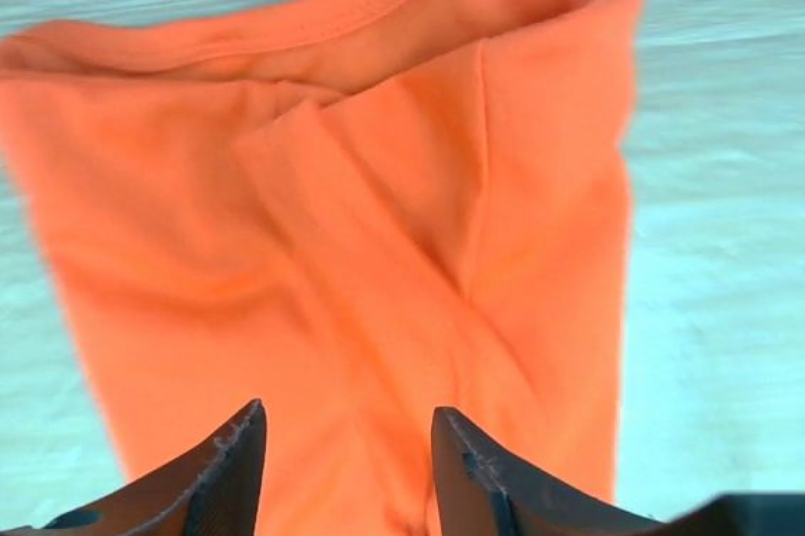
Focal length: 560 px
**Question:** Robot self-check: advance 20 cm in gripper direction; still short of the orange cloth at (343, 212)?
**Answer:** no

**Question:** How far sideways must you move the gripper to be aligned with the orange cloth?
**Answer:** Looks like 0.5 cm to the left.

